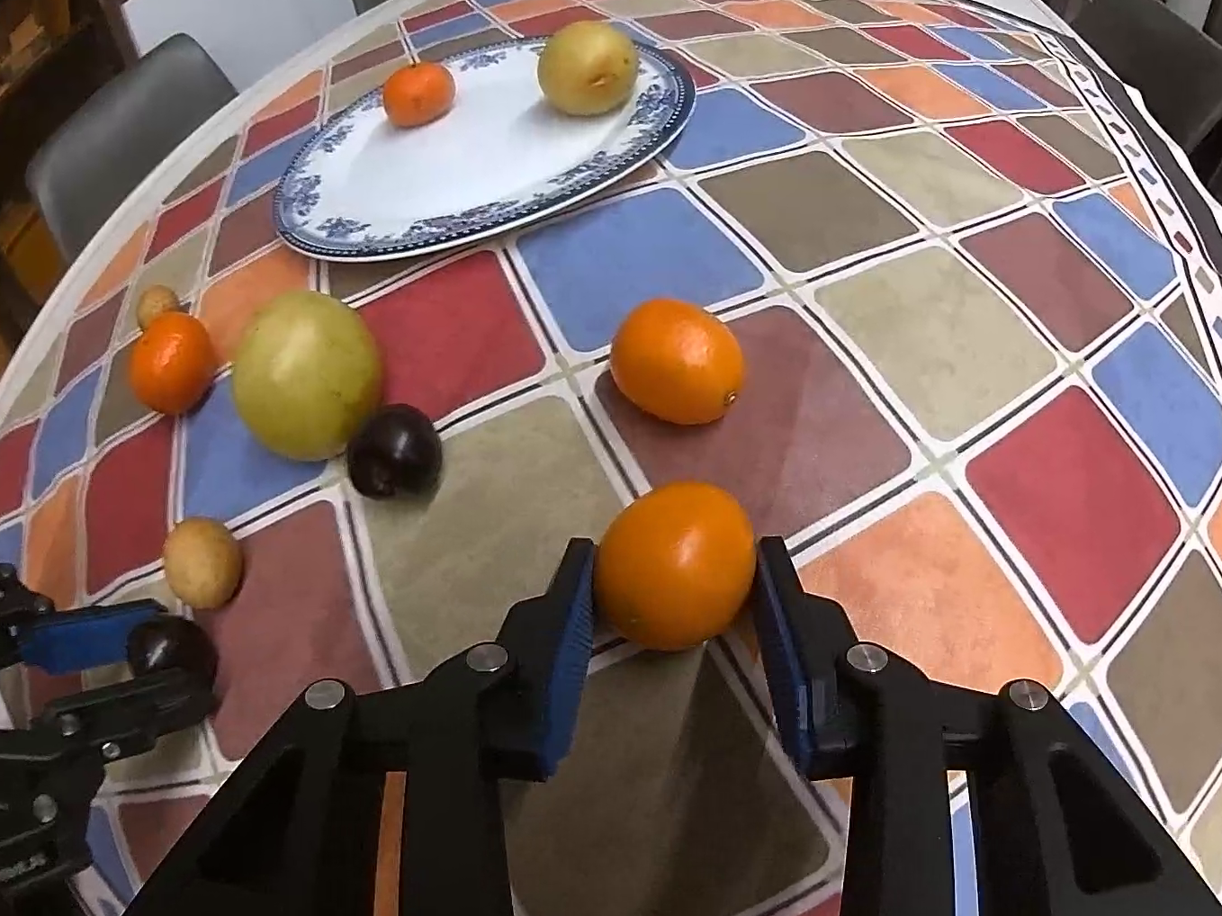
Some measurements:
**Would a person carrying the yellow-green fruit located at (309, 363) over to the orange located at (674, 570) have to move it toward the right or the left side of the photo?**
right

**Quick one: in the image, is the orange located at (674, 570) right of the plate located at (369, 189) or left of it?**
right

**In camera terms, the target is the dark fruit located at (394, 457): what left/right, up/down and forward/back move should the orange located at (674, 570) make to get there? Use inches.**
2.7 inches to the left, then 0.7 inches up, then 0.9 inches forward

